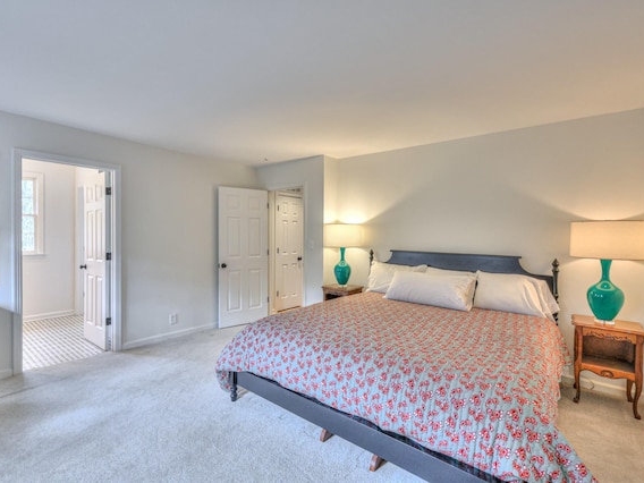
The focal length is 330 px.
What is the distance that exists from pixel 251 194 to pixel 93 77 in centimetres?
272

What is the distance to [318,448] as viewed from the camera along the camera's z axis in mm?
2061

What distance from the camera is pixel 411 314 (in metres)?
2.73

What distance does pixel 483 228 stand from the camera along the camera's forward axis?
346 centimetres

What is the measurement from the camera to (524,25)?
1.63m

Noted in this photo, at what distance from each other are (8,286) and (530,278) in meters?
4.64

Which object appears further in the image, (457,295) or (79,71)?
(457,295)

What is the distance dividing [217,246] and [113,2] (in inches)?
133

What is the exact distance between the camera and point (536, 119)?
9.69ft

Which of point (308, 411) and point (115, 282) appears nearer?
point (308, 411)

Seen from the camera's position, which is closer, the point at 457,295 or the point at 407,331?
the point at 407,331

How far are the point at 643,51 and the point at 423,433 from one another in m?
2.38

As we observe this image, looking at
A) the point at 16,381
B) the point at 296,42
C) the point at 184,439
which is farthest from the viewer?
the point at 16,381

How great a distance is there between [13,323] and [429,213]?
13.8ft

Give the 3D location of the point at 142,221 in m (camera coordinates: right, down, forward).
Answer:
(-2.10, -0.23, 3.88)

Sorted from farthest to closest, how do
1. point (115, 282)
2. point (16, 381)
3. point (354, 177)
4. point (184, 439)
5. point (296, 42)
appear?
1. point (354, 177)
2. point (115, 282)
3. point (16, 381)
4. point (184, 439)
5. point (296, 42)

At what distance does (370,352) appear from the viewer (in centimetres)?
191

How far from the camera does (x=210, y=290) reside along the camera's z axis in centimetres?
459

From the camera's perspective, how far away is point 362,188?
4367 mm

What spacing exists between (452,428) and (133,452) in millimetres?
1843

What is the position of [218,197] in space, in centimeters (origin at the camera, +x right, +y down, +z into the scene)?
(-143, -60, 460)

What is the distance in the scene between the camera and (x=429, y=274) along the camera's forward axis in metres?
3.24

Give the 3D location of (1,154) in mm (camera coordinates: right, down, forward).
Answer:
(-2792, -756, 2901)
